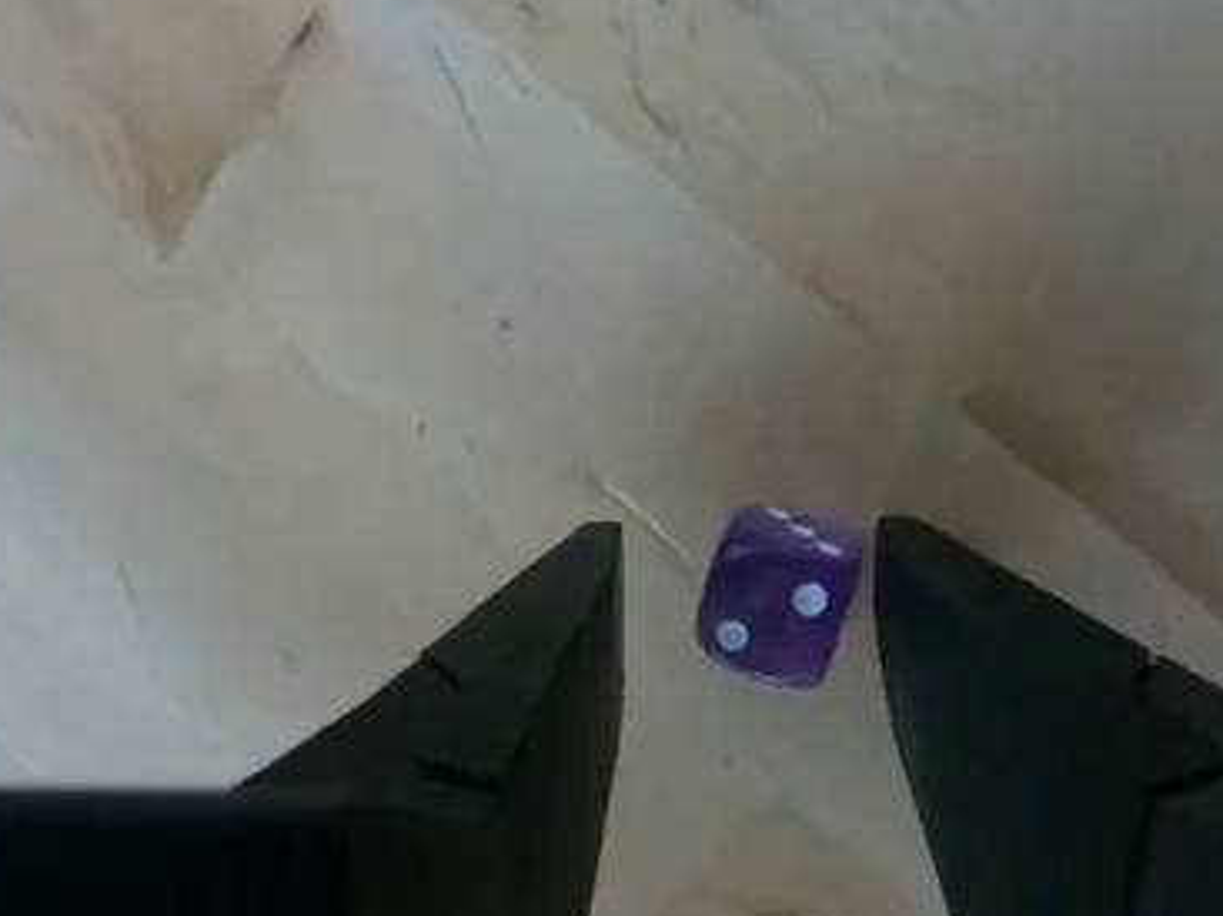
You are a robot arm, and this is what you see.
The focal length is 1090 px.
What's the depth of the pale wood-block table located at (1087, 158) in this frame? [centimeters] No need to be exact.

About 9 cm.

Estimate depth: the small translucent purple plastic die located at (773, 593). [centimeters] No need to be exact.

Maybe 10 cm.

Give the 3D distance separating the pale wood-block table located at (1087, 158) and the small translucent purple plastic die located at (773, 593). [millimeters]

Roughly 47 mm.

